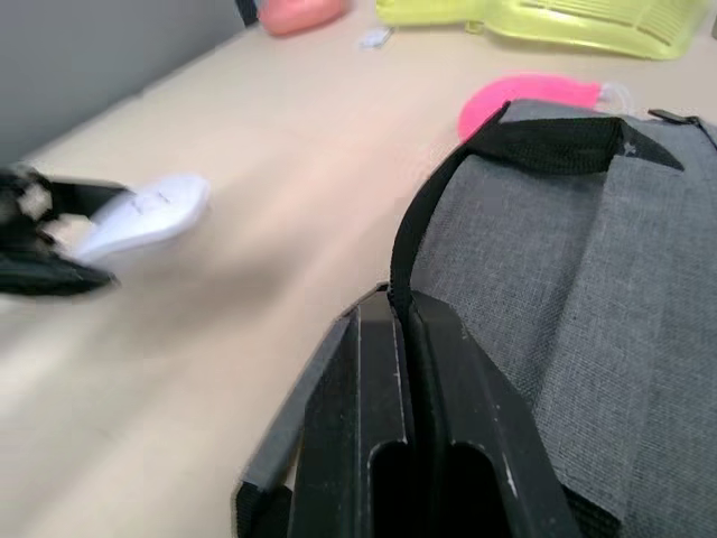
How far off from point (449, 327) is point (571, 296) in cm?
4.8

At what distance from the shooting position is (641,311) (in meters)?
0.104

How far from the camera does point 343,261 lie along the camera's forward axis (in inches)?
11.04

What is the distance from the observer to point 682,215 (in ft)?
0.416

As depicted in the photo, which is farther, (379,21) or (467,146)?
(379,21)

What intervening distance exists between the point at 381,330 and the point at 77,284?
0.208 meters

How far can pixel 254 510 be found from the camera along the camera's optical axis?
0.596 ft

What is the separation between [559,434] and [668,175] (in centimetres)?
10.0

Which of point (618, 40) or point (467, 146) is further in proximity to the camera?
point (618, 40)

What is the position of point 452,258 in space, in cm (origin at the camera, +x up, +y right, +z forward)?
(0.3, 2.6, 12.0)

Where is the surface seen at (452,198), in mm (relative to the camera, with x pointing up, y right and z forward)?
(21, 29, 135)

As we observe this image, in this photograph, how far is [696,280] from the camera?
0.112 metres

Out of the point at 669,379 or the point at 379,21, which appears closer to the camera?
the point at 669,379

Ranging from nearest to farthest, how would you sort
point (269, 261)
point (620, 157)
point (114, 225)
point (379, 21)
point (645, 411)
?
point (645, 411), point (620, 157), point (114, 225), point (269, 261), point (379, 21)

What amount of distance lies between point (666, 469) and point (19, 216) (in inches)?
12.22

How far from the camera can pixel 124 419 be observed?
0.239 meters

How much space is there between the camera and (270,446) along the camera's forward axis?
0.202 m

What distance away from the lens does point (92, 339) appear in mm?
292

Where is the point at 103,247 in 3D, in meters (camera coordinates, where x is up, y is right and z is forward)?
(0.011, -0.125, 0.218)

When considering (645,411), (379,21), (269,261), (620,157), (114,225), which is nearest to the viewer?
(645,411)

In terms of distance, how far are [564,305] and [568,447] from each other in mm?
37

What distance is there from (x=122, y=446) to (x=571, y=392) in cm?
22.5

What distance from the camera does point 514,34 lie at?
1.451ft
